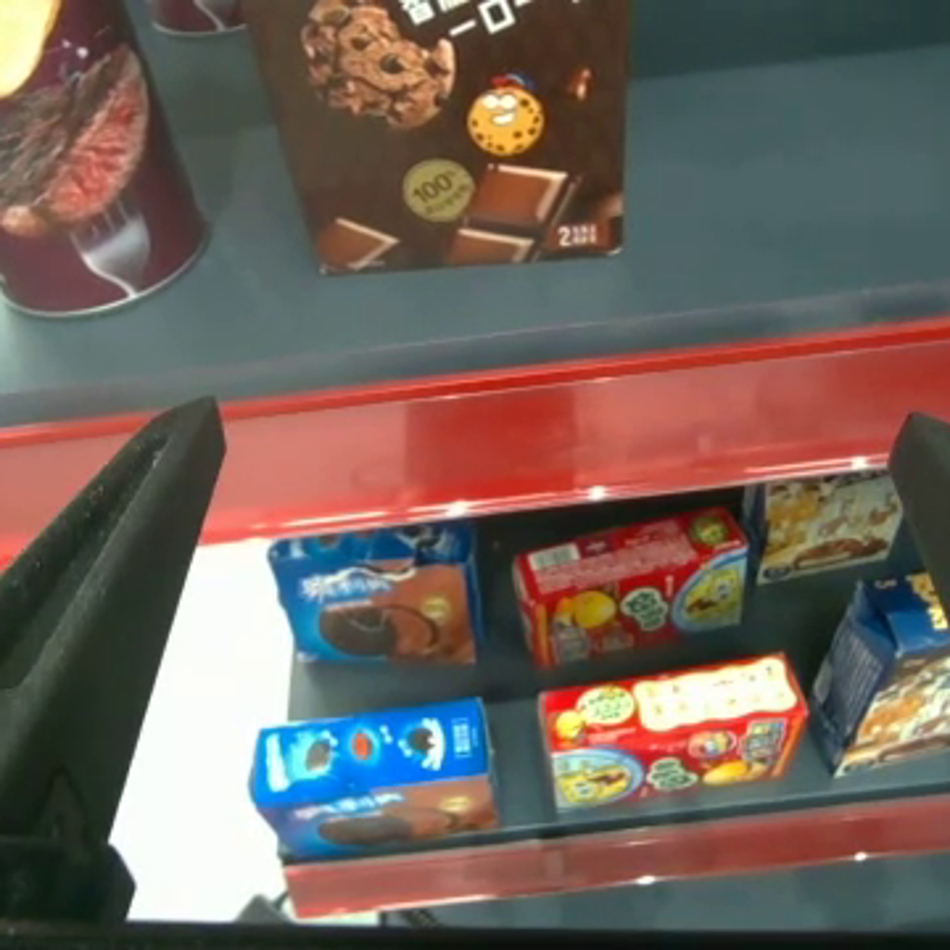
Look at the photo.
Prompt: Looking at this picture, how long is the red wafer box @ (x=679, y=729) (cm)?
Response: approx. 14.0 cm

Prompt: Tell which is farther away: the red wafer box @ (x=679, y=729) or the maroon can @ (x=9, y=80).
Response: the red wafer box

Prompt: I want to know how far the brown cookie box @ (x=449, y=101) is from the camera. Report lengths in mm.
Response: approx. 207 mm

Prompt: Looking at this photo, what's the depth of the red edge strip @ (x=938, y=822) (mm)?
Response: approx. 522 mm

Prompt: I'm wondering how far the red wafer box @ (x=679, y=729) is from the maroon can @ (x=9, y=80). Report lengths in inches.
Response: approx. 16.0 in

